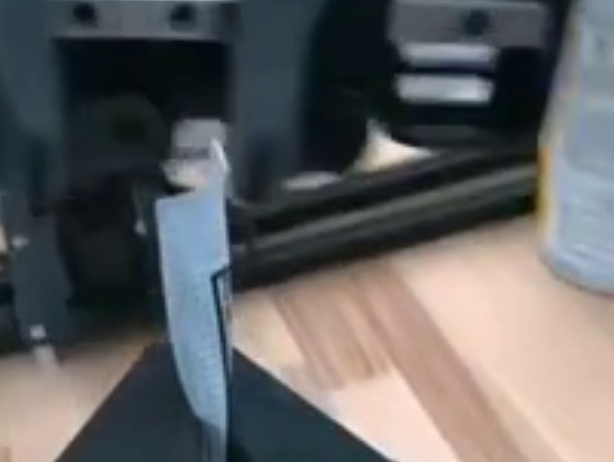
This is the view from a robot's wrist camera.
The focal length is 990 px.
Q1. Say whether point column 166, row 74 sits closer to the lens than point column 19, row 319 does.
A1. yes

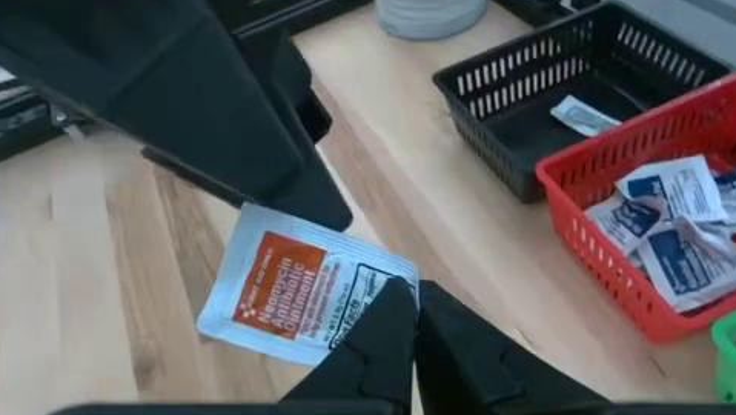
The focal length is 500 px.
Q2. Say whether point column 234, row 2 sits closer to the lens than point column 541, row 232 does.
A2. yes

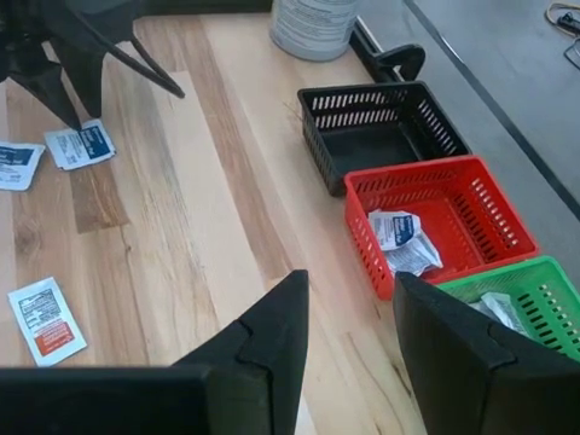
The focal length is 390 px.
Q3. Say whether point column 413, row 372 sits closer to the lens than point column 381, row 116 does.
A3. yes

